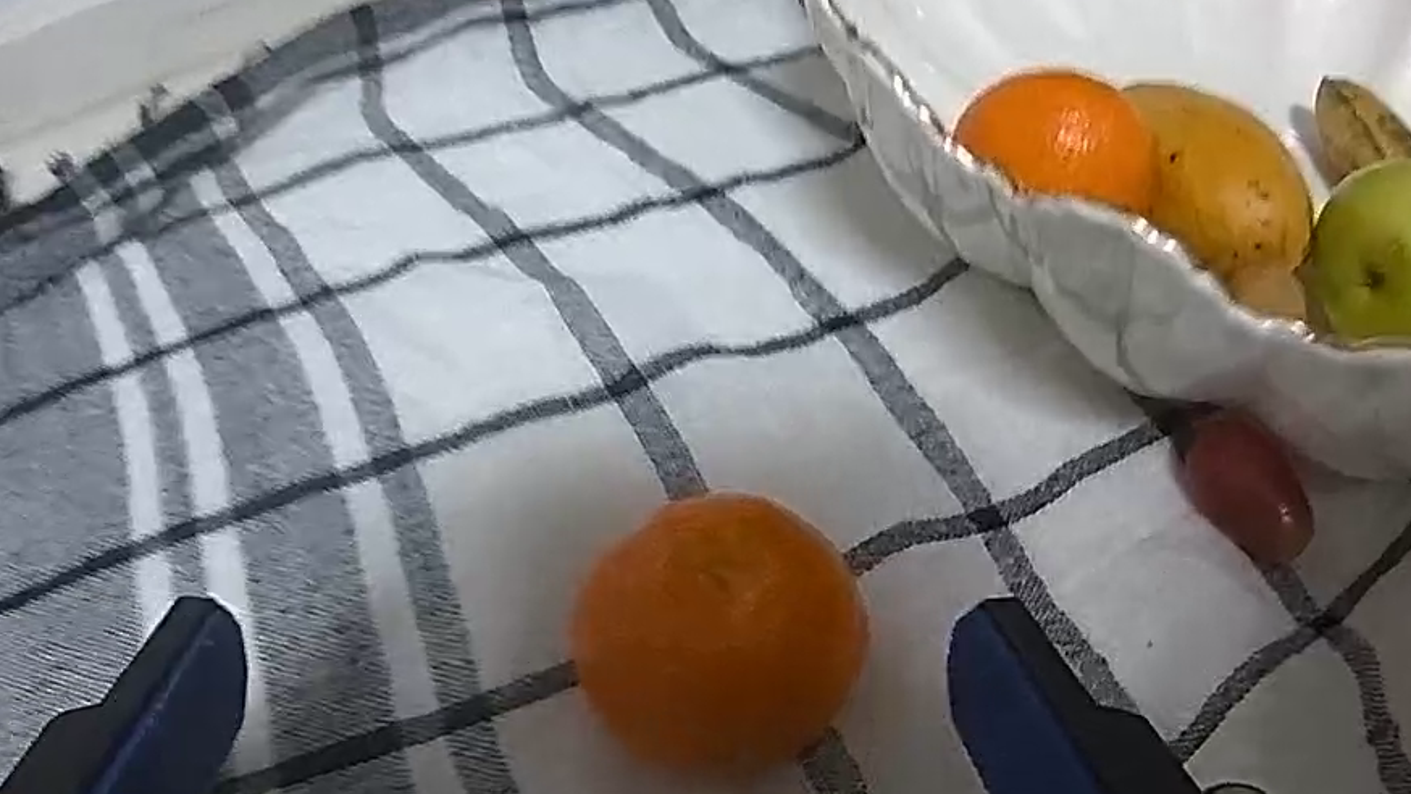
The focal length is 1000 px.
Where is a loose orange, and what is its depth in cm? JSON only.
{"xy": [717, 633], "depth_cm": 14.0}
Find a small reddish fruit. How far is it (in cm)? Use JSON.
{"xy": [1247, 488], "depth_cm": 16.7}
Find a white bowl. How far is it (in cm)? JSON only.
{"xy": [948, 197], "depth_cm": 18.4}
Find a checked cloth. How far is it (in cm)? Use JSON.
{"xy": [448, 278], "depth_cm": 25.2}
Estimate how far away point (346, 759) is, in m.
0.161
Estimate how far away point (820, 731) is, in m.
0.154
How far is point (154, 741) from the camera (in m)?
0.082
